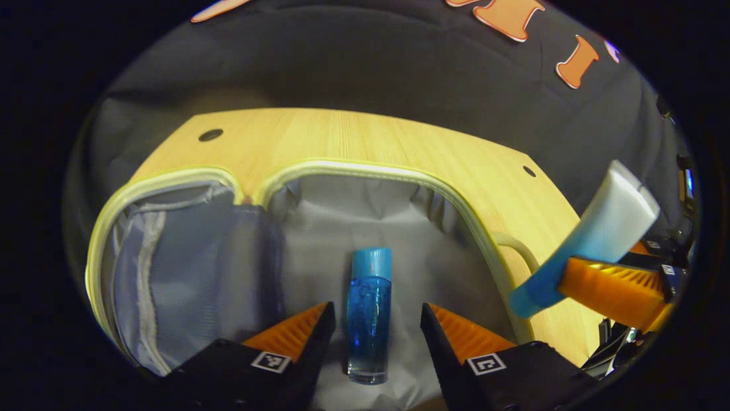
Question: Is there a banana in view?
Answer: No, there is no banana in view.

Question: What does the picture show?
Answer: A gripper with orange fingers is over an open grey case with yellow edging on a wooden table, with a blue bottle inside and a blue and white tube held at the right.

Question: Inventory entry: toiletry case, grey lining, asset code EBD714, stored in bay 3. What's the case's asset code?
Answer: The asset code is EBD714.

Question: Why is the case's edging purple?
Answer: It's yellow, not purple.

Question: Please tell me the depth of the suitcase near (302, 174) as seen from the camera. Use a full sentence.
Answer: In this image, the depth of the suitcase near (302, 174) is roughly 20.0 centimetres.

